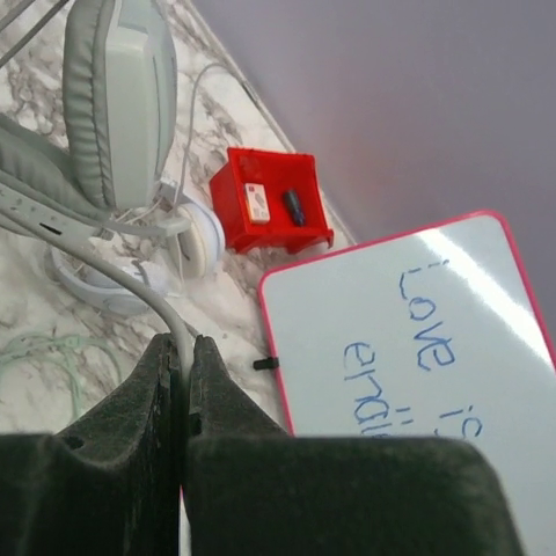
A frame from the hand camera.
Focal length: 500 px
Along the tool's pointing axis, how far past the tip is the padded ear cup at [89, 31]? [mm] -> Still 173 mm.
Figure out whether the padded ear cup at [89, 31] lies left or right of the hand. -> Going by the photo, left.
